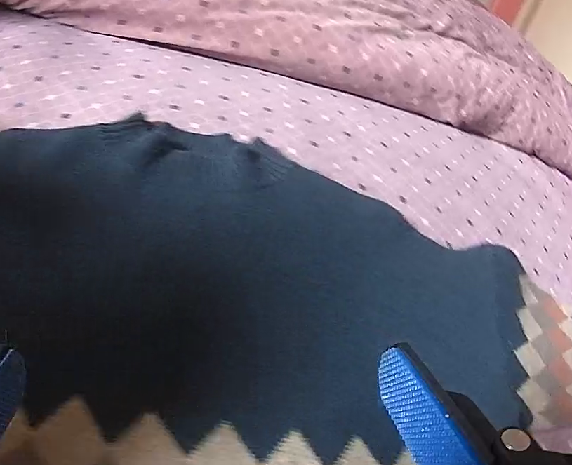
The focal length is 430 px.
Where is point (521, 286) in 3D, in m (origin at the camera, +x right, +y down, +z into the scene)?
(0.254, 0.056, 0.412)

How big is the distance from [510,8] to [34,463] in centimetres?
187.8

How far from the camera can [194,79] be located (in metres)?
0.493

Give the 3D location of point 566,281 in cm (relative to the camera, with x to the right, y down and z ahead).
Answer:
(39.4, 6.7, 50.8)

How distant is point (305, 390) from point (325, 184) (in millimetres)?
202

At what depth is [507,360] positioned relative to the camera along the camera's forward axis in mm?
346

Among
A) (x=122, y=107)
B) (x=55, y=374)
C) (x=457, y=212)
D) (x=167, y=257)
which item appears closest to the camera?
(x=55, y=374)

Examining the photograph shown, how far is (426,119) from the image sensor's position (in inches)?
26.48

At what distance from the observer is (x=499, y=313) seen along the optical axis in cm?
37.1

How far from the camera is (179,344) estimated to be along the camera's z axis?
0.840 ft

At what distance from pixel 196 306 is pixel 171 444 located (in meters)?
0.095

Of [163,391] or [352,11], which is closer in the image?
[163,391]

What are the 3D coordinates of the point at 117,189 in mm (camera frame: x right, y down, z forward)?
(-132, -34, 321)

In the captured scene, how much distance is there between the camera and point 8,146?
12.11 inches

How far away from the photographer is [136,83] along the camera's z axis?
44.7 cm

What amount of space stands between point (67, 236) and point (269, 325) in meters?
0.153

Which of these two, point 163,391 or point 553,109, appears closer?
point 163,391

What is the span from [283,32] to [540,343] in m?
0.488

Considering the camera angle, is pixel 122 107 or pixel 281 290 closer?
pixel 281 290

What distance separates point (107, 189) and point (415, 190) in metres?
0.341

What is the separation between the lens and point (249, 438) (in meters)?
0.231

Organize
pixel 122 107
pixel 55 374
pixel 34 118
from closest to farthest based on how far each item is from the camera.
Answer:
1. pixel 55 374
2. pixel 34 118
3. pixel 122 107

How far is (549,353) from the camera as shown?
1.268 ft
